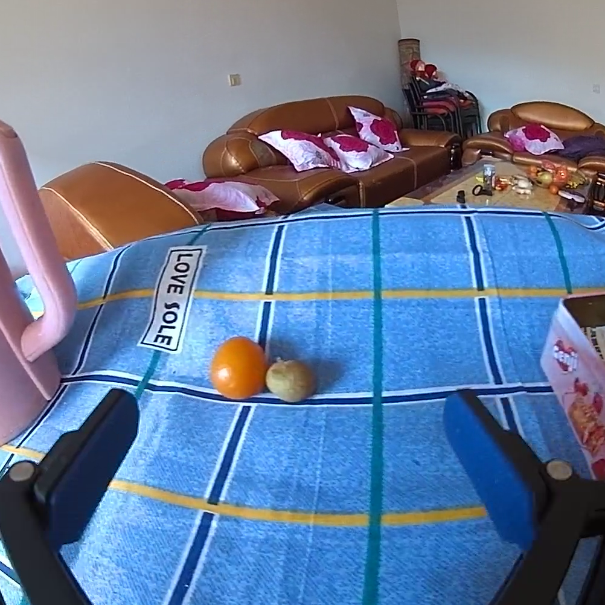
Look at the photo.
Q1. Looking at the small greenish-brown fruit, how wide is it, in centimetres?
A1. 3.0cm

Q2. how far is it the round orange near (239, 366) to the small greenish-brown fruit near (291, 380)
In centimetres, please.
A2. 3.3cm

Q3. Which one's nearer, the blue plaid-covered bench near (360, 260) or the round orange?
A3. the round orange

